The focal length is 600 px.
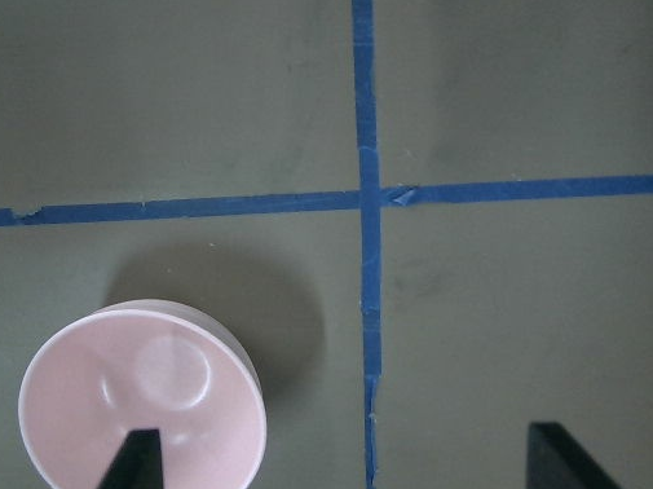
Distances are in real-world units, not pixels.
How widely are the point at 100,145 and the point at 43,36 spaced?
58 mm

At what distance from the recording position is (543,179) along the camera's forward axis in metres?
0.31

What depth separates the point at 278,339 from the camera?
0.33 meters

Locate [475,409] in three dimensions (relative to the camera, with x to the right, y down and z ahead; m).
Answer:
(0.083, 0.093, 0.345)

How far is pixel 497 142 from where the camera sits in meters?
0.30

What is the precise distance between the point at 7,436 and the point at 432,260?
270 millimetres

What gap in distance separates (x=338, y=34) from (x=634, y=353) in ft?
0.76

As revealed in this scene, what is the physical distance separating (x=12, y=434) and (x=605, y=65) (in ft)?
1.25

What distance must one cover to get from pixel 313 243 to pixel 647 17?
0.19m

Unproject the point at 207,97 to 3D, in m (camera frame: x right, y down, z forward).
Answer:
(-0.059, -0.073, 0.294)

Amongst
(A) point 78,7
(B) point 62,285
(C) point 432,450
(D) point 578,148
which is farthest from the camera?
(C) point 432,450

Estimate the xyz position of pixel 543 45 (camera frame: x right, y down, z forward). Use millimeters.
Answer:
(103, -94, 288)

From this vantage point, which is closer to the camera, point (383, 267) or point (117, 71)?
point (117, 71)

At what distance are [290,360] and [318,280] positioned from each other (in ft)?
0.17

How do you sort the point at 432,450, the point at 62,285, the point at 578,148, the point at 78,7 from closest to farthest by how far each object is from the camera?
the point at 78,7
the point at 578,148
the point at 62,285
the point at 432,450

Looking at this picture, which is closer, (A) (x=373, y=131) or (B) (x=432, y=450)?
(A) (x=373, y=131)

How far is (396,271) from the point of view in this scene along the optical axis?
321mm

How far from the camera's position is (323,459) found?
357 mm

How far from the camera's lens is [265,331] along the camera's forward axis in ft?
1.09

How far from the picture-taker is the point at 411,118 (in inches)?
11.71

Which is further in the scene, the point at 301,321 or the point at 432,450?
the point at 432,450

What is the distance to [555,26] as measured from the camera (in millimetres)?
285

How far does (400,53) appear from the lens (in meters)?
0.29
